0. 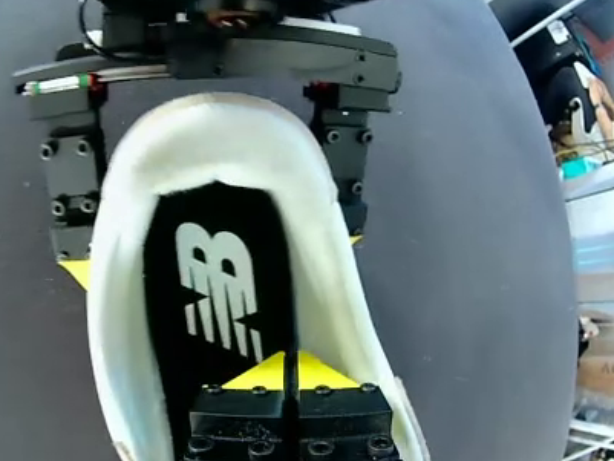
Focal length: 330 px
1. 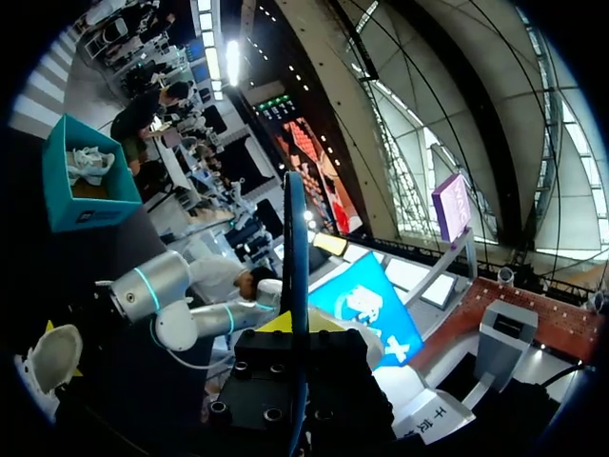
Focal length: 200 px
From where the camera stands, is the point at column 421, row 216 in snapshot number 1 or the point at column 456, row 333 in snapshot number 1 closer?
Checking the point at column 421, row 216 in snapshot number 1 against the point at column 456, row 333 in snapshot number 1, the one with less depth is the point at column 456, row 333 in snapshot number 1.
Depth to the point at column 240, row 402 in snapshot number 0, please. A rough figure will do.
The point at column 240, row 402 in snapshot number 0 appears at a camera distance of 79 millimetres.
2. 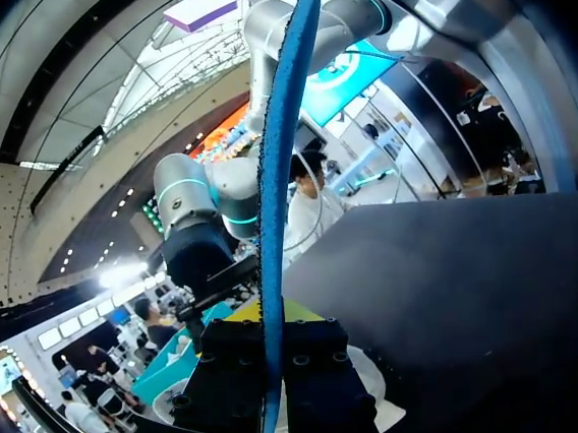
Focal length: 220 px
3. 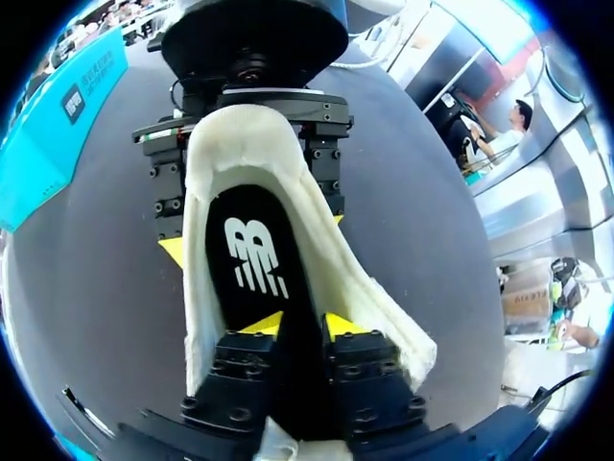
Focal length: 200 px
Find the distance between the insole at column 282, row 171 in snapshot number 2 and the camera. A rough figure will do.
From the lens, the insole at column 282, row 171 in snapshot number 2 is about 57 millimetres away.
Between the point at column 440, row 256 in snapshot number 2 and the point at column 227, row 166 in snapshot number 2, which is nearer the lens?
For the point at column 227, row 166 in snapshot number 2 versus the point at column 440, row 256 in snapshot number 2, closer to the camera is the point at column 440, row 256 in snapshot number 2.
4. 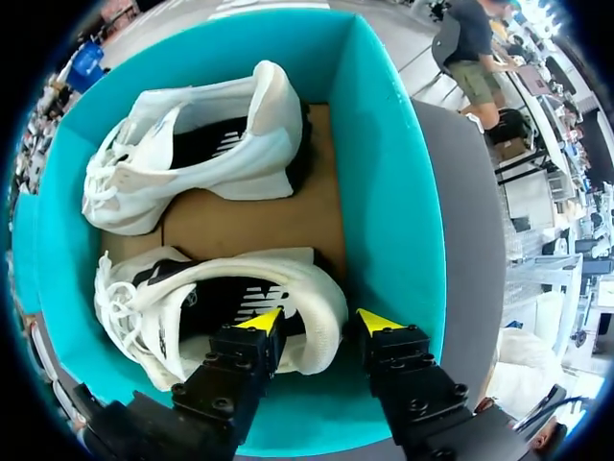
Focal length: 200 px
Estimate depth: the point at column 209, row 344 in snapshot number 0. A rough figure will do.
The distance from the camera to the point at column 209, row 344 in snapshot number 0 comes out to 120 millimetres.
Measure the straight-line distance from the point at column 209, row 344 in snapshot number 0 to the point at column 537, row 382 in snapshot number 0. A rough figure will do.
A string stretched from the point at column 209, row 344 in snapshot number 0 to the point at column 537, row 382 in snapshot number 0 would measure 317 millimetres.
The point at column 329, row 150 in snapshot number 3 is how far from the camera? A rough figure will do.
The distance from the camera to the point at column 329, row 150 in snapshot number 3 is 119 millimetres.
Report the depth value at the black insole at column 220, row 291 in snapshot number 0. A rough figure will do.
The camera is separated from the black insole at column 220, row 291 in snapshot number 0 by 122 millimetres.
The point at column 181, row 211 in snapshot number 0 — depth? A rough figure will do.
From where the picture was taken, the point at column 181, row 211 in snapshot number 0 is about 119 millimetres away.
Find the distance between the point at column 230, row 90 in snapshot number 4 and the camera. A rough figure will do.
Along the camera's viewing axis, the point at column 230, row 90 in snapshot number 4 is 116 millimetres out.
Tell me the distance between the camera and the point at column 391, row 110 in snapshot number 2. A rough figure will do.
Relative to the camera, the point at column 391, row 110 in snapshot number 2 sits at a depth of 2523 millimetres.
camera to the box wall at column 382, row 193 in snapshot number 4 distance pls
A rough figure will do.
The box wall at column 382, row 193 in snapshot number 4 is at a depth of 117 millimetres.
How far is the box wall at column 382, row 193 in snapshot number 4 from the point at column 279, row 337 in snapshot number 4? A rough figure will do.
Taking depth into account, the box wall at column 382, row 193 in snapshot number 4 and the point at column 279, row 337 in snapshot number 4 are 103 millimetres apart.
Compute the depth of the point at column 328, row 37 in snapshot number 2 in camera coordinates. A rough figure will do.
The point at column 328, row 37 in snapshot number 2 lies at roughly 266 millimetres from the camera.
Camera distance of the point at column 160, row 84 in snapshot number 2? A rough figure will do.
From where the picture was taken, the point at column 160, row 84 in snapshot number 2 is about 4256 millimetres away.
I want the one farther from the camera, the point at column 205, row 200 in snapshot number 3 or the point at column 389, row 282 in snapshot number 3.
Of the point at column 205, row 200 in snapshot number 3 and the point at column 389, row 282 in snapshot number 3, the one sitting further away is the point at column 389, row 282 in snapshot number 3.
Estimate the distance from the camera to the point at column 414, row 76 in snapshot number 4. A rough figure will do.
The camera is separated from the point at column 414, row 76 in snapshot number 4 by 1192 millimetres.
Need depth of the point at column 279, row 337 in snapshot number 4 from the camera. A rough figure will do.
Judging by eye, the point at column 279, row 337 in snapshot number 4 is 101 millimetres from the camera.
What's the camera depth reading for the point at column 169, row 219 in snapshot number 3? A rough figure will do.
The range from the camera to the point at column 169, row 219 in snapshot number 3 is 96 millimetres.
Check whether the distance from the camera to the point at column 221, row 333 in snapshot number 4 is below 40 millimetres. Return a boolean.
False
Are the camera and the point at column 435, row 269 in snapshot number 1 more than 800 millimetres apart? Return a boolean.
True
